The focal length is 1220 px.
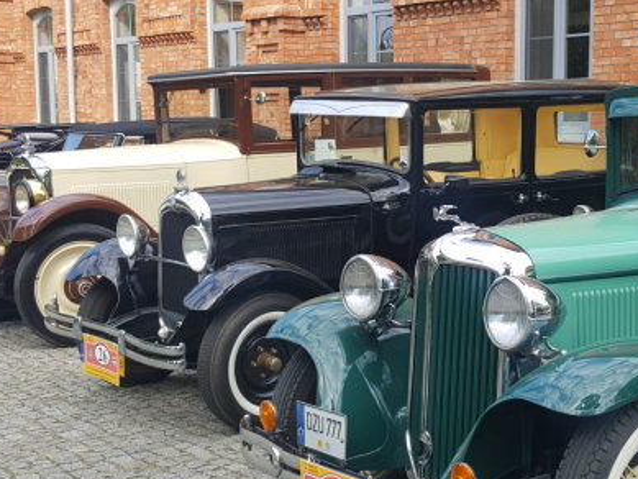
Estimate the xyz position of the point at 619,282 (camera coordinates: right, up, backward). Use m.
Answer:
(0.98, -0.14, -3.90)

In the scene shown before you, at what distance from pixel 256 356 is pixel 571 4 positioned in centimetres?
583

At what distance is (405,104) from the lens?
647 cm

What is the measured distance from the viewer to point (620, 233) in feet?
13.5

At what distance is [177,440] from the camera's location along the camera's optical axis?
597 cm

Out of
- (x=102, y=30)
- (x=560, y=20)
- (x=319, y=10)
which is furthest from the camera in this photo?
(x=102, y=30)

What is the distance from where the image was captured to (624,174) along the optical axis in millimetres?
5101

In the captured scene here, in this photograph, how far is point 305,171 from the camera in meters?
7.34

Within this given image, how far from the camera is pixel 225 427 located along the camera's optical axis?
6.19 m

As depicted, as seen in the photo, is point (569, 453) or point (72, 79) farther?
point (72, 79)

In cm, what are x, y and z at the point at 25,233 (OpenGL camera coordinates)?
(-195, 4, -832)

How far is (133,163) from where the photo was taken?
9.08 metres

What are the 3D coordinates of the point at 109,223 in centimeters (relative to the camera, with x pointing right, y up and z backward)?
(-148, 11, -878)

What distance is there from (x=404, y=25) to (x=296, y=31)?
1.83m

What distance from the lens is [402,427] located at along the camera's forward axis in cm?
423

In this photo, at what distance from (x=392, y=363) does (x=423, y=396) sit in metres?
0.38

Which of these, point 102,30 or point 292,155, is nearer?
point 292,155

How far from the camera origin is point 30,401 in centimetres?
691

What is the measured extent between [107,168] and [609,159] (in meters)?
4.77

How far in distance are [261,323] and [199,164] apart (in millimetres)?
2981

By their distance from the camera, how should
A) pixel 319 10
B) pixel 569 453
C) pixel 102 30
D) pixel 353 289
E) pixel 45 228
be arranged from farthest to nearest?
pixel 102 30 > pixel 319 10 > pixel 45 228 > pixel 353 289 > pixel 569 453

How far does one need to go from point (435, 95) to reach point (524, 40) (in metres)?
4.81

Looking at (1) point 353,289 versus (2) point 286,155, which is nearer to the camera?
(1) point 353,289
